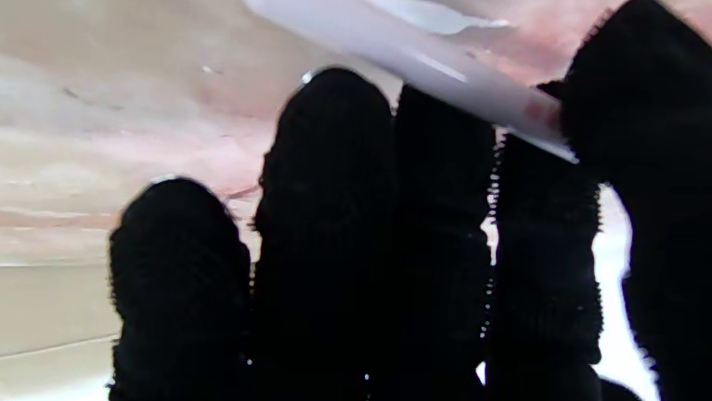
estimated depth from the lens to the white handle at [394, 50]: 3 inches
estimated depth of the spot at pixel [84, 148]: 8 inches
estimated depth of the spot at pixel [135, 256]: 3 inches
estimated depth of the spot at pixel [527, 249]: 4 inches
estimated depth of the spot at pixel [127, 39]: 5 inches
